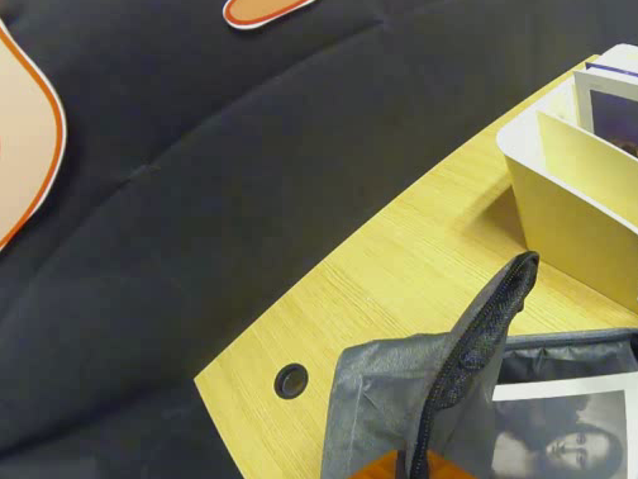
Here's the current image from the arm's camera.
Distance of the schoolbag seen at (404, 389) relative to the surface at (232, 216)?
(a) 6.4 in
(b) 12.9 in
b
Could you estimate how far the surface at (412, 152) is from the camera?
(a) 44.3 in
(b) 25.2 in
b
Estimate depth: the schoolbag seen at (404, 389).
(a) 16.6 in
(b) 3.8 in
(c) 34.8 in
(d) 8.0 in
a
